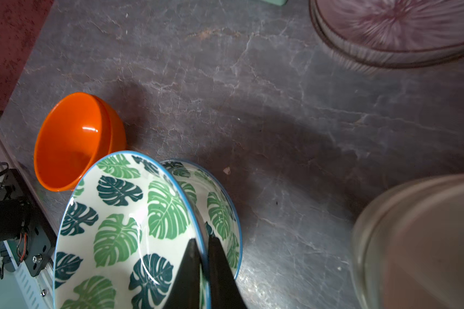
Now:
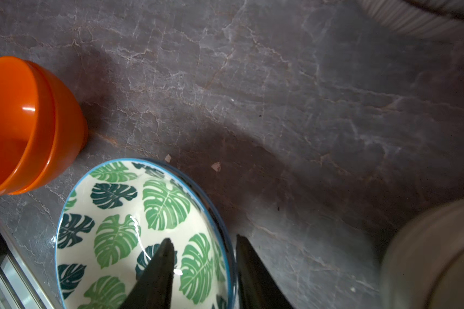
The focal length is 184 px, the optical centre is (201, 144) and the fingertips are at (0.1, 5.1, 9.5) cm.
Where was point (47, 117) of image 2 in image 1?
[105, 135]
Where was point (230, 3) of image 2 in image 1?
[236, 48]
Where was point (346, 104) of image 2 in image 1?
[326, 121]
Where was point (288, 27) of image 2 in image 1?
[279, 65]
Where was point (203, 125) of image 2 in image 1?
[217, 138]
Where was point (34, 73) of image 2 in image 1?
[98, 104]
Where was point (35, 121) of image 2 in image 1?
[98, 139]
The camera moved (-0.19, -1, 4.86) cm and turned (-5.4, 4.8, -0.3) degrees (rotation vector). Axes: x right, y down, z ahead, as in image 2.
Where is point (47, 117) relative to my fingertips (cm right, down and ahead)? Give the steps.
In image 1: (105, 135)
Lens distortion: small
Corrected for the turn = (105, 135) rotated by (5.4, -4.8, 0.3) degrees = (83, 116)
Shift in x = 83 - 47 = 36 px
Pixels from centre = 83 - 201 = -118 px
Depth = (focal length * move right - pixels from centre * move ahead) / shift = (184 * (-0.19) - (-118) * 4.86) / 36 = (-34.96 - (-573.48)) / 36 = 538.52 / 36 = 15.0 cm
Right of the camera ~ -12.6 cm
Down from the camera ~ -2.0 cm
From the fingertips = (right, down, depth) - fingertips = (-12.6, -2.0, 15.0) - (0.1, 5.1, 9.5) = (-12.7, -7.1, 5.5) cm
Would the fingertips close on that exact spot? no
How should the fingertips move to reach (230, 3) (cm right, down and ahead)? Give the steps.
In image 1: (236, 48)
Lens distortion: small
Corrected for the turn = (236, 48) rotated by (5.4, -4.8, 0.3) degrees = (222, 26)
Shift in y = 26 - 3 = 23 px
Pixels from centre = 26 - 144 = -118 px
Depth = (focal length * move down - pixels from centre * move ahead) / shift = (184 * (-1) - (-118) * 4.86) / 23 = (-184 - (-573.48)) / 23 = 389.48 / 23 = 16.9 cm
Right of the camera ~ 2.7 cm
Down from the camera ~ -12.1 cm
From the fingertips = (right, down, depth) - fingertips = (2.7, -12.1, 16.9) - (0.1, 5.1, 9.5) = (2.6, -17.2, 7.4) cm
Would the fingertips close on that exact spot? no
